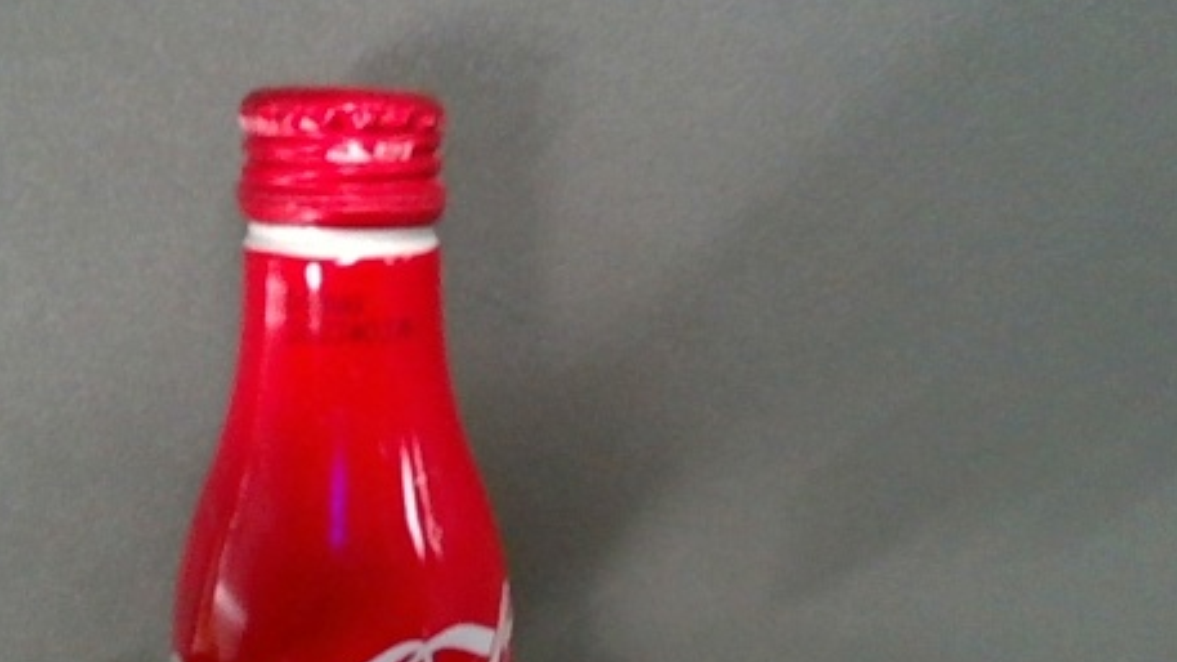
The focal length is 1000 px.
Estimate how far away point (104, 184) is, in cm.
15.7
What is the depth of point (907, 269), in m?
0.170
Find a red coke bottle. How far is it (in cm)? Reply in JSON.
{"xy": [338, 632], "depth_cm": 12.2}
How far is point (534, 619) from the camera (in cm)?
18.0
